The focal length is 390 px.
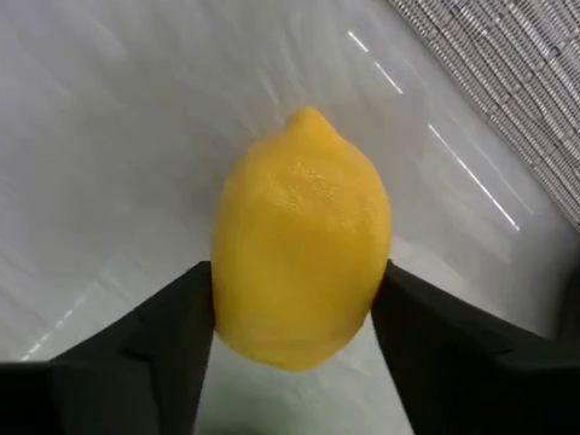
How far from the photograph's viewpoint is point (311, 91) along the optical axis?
0.388 feet

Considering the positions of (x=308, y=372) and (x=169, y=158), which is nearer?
(x=169, y=158)

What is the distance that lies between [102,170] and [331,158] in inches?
2.97

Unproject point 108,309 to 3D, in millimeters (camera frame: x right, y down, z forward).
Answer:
(-68, 35, 142)

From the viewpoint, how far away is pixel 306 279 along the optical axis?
9.3 centimetres

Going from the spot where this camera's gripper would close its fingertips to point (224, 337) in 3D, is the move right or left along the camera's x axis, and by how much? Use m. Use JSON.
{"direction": "left", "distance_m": 0.020}

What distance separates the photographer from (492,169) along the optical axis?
134 mm

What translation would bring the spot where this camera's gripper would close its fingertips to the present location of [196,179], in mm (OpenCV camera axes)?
(-34, -31, 16)

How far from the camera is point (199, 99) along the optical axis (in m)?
0.116

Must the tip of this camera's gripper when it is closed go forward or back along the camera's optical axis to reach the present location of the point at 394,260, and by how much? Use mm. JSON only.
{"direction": "forward", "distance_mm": 35}

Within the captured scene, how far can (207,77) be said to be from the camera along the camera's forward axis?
0.373 feet

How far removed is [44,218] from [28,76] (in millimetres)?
45

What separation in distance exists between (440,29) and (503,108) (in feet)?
0.107

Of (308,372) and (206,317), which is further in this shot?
(308,372)

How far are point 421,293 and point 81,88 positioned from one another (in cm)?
10.8

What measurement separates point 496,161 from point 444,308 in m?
0.076

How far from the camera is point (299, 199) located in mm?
90

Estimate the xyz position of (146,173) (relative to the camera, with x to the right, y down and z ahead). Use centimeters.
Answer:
(-4.6, -1.4, 12.3)

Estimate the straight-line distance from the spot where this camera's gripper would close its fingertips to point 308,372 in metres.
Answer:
0.070

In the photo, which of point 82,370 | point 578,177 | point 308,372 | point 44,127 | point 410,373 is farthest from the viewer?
point 308,372

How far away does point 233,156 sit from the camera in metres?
0.124

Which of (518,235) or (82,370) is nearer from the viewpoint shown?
(82,370)

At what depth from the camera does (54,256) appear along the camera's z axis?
131mm

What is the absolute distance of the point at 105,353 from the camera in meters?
0.058

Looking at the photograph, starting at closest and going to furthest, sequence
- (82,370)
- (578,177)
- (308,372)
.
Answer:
1. (82,370)
2. (578,177)
3. (308,372)

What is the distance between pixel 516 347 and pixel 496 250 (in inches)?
3.61

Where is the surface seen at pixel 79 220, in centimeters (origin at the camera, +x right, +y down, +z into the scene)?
(-7.1, 0.1, 12.7)
